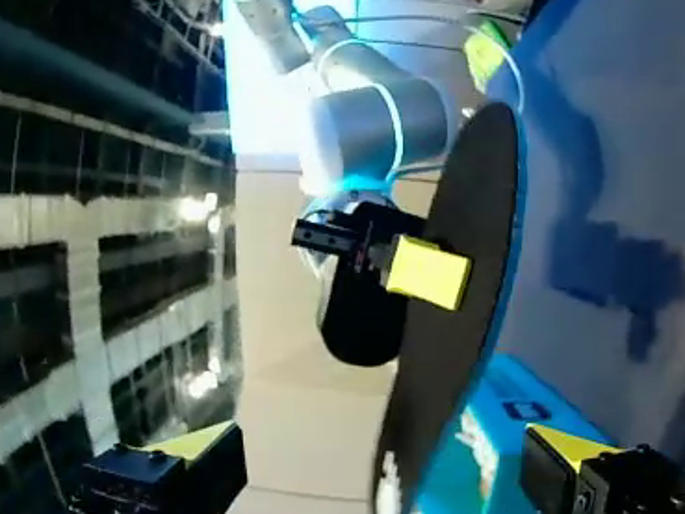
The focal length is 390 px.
From where the picture was taken, pixel column 197, row 375 is about 6.58 metres away.
Pixel column 273, row 169 is at a depth of 2.27 metres.
In this image, the depth of the insole near column 444, row 331 is roughly 0.16 metres.
Straight-line distance, the insole near column 444, row 331 to pixel column 223, row 409: 7.52 metres.
From where the picture was taken, pixel column 262, row 433 is about 2.43 metres away.
In the real scene, pixel column 262, row 433 and pixel column 273, row 169 are separated by 1.71 metres, point to point.
